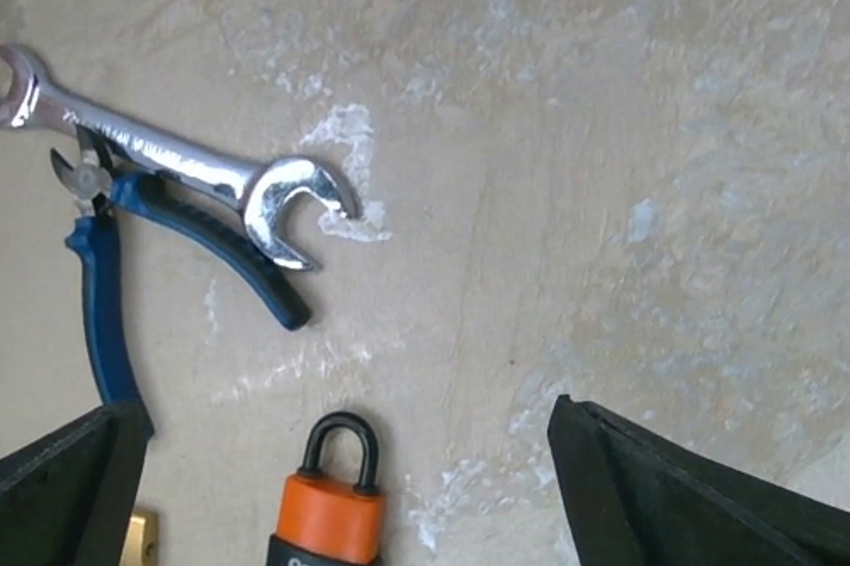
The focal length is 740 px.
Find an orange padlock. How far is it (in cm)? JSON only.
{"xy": [322, 554], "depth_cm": 29.6}
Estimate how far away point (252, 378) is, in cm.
33.2
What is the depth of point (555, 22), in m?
0.276
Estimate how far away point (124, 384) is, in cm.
35.1
